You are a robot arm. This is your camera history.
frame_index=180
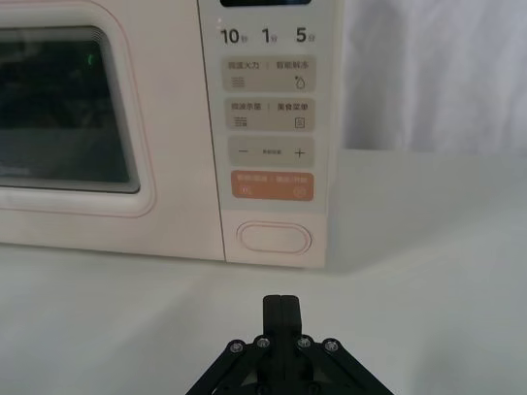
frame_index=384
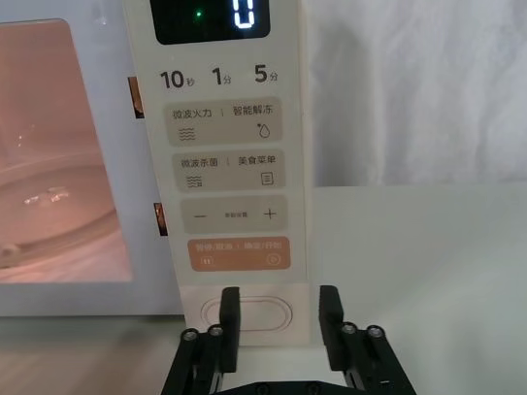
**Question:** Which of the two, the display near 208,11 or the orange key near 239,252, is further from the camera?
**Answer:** the orange key

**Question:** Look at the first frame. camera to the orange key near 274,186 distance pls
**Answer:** 27.2 cm

